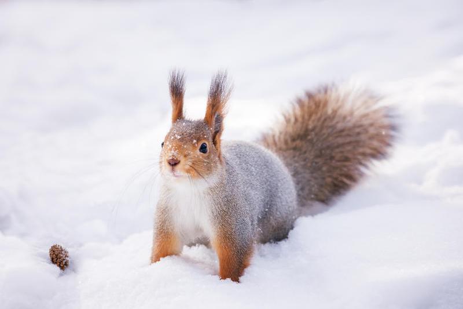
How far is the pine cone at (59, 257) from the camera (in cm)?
228.7
